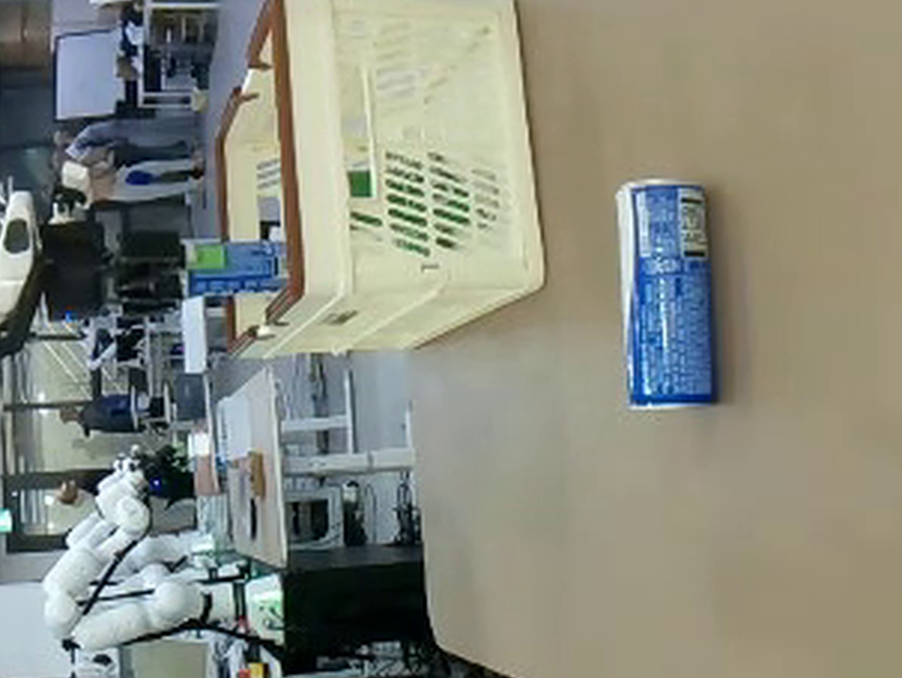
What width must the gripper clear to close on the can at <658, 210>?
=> approximately 5.1 cm
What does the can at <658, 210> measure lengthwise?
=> approximately 13.2 cm
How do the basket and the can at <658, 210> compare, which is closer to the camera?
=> the can
